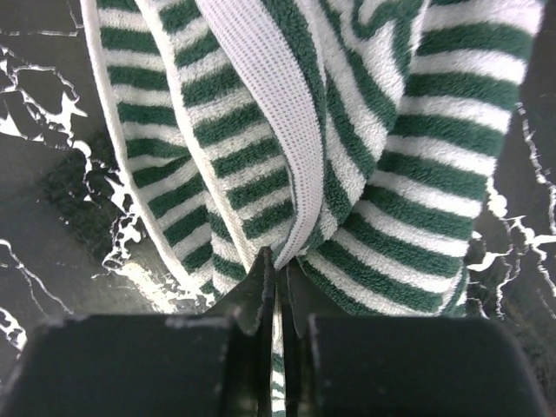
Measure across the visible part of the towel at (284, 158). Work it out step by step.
True span ≈ 15.3 cm
Edges: (117, 158), (496, 158)
Apparent span = 496 − 117 = 379 px
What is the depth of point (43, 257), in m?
0.206
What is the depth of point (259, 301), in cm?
8.8
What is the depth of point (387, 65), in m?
0.118
